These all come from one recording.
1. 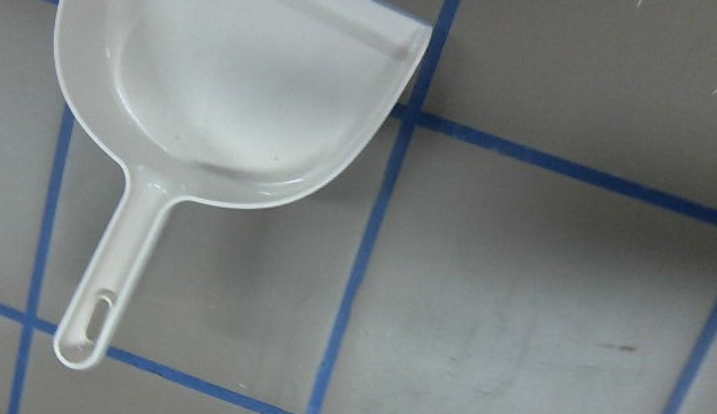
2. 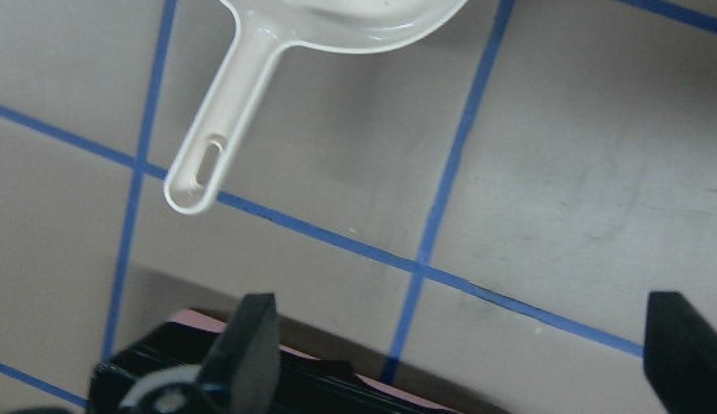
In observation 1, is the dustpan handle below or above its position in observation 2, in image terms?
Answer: Below.
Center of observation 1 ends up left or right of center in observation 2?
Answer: Right.
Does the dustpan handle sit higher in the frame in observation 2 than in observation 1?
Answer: Yes.
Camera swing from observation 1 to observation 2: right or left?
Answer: Left.
